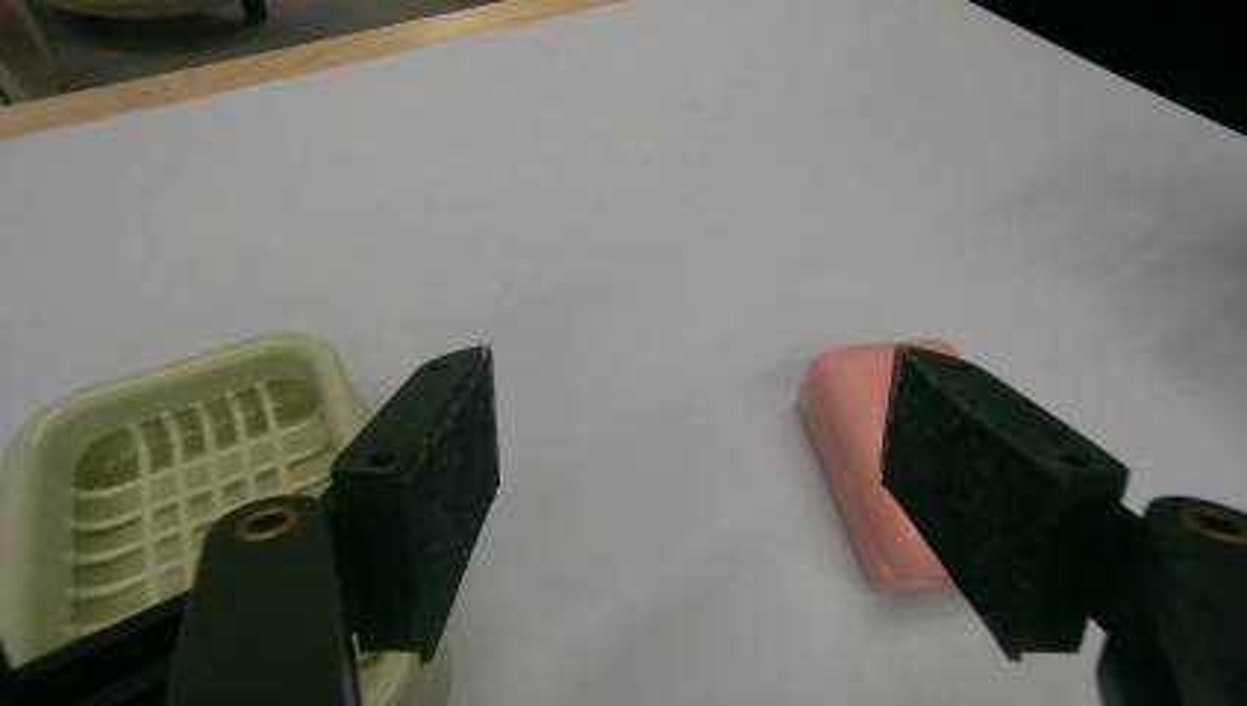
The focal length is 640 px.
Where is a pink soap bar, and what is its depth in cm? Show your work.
Position in the image: (845, 389)
Edge pixels: (842, 348), (896, 588)
Size in the image = √((896 − 842)² + (588 − 348)²) = 246 px
Actual size ≈ 7.5 cm
Depth = focal length × actual size ÷ size in the image = 640 × 7.5 ÷ 246 = 19.5 cm
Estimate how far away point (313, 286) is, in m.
0.248
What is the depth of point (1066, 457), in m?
0.069
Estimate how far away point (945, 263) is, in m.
0.279
